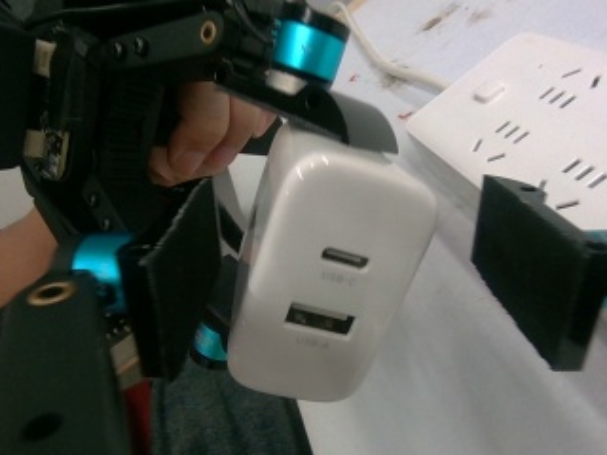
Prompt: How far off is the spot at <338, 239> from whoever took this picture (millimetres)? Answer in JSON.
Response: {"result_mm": 100}

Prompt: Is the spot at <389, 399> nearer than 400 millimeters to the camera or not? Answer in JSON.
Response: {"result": true}

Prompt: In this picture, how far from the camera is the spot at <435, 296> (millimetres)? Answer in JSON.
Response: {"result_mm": 196}

